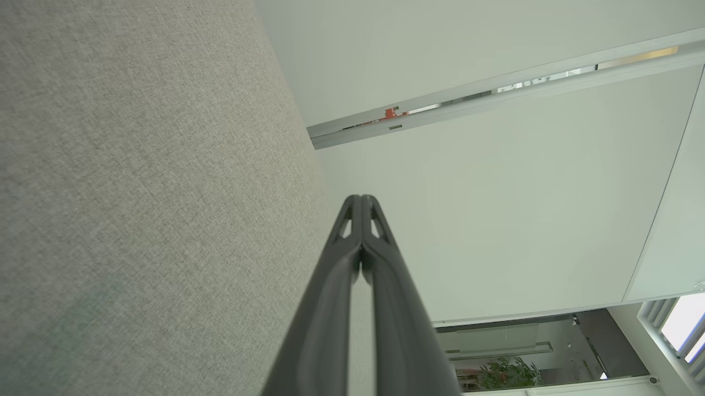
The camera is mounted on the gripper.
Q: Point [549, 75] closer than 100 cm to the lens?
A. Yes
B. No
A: A
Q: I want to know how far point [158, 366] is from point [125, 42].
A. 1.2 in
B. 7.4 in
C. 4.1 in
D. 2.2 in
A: B
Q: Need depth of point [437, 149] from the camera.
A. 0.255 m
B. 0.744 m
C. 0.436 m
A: B
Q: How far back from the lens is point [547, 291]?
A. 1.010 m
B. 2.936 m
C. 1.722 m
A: A
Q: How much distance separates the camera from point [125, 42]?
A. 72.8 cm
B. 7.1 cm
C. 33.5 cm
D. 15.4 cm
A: D
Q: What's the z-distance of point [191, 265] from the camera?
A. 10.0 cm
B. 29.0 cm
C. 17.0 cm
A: C
